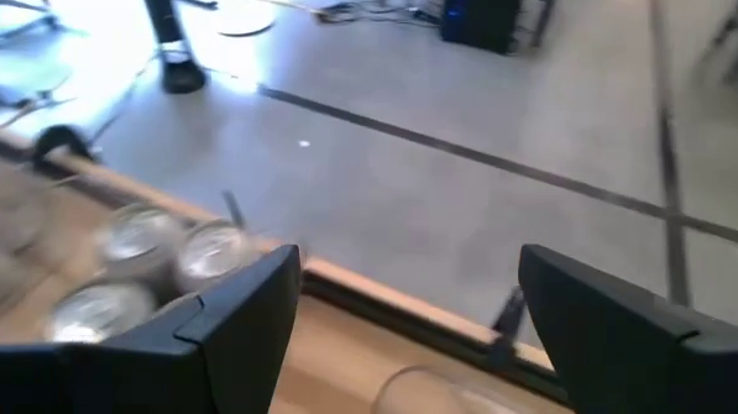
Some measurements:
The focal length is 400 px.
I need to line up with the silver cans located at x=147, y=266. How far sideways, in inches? 7.2 inches left
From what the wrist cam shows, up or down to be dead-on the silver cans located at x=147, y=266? Down
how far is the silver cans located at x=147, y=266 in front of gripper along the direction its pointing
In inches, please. Around 6.5 inches
